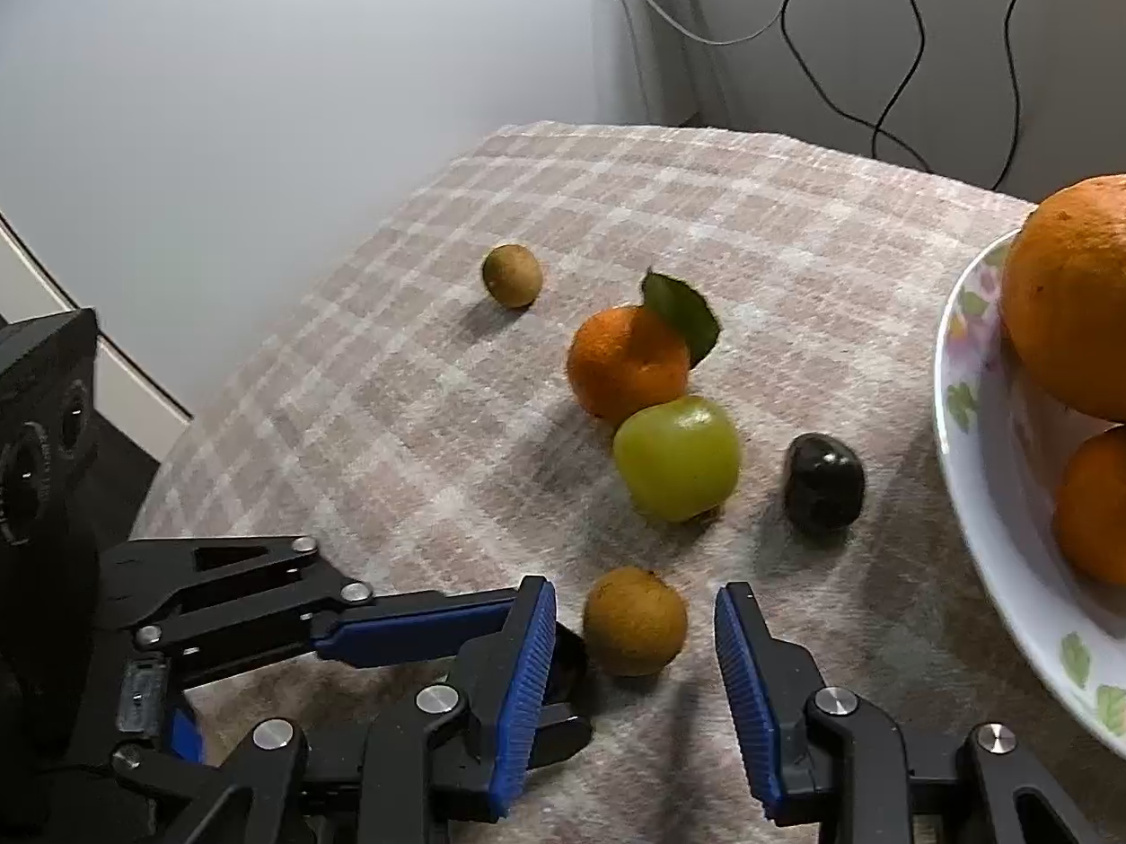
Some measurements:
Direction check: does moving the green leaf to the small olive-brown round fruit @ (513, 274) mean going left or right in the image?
left

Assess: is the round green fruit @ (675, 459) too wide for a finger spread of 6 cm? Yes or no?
no

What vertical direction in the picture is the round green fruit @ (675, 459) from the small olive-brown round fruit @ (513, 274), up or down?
down

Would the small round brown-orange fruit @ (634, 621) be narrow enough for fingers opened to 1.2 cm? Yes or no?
no

